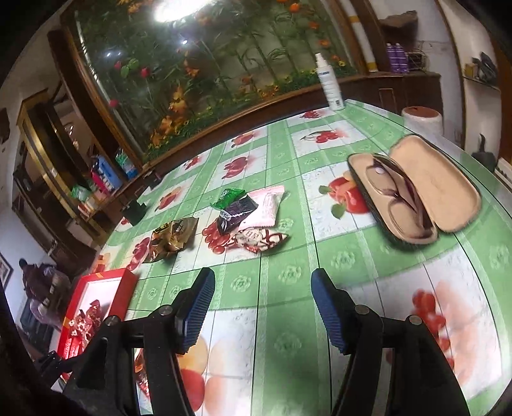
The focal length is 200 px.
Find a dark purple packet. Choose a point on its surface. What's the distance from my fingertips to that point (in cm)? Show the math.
Where the fingertips would meet: at (262, 274), depth: about 12.9 cm
Dark purple packet: at (230, 217), depth: about 26.1 cm
Ahead = object depth - fingertip depth = 26.1 - 12.9 = 13.2 cm
Right of the fingertips: about -4.2 cm
Down from the fingertips: about -4.0 cm
Total distance = sqrt(ahead^2 + right^2 + down^2) = sqrt(13.2^2 + (-4.2)^2 + (-4.0)^2) = 14.4 cm
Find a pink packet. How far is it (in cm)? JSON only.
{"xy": [267, 198], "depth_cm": 25.2}
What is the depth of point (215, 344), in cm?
15.3
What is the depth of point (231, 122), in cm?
113.9
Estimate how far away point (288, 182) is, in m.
0.291
